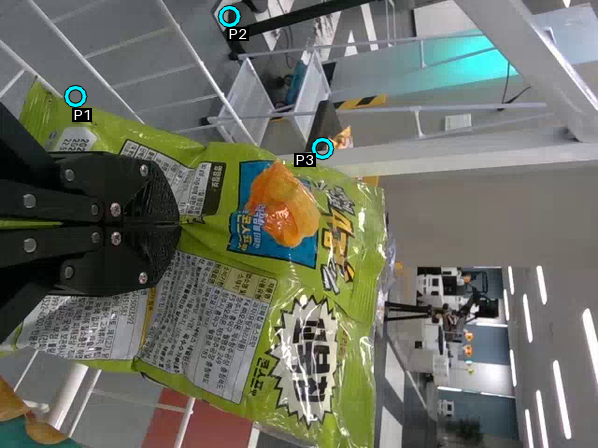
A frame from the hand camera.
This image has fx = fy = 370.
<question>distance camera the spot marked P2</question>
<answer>Approx. 2.09 meters.</answer>
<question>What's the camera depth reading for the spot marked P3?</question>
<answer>Approx. 1.23 meters.</answer>
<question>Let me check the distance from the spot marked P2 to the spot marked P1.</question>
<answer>Approx. 1.13 meters.</answer>
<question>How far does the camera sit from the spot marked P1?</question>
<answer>Approx. 1.31 meters.</answer>
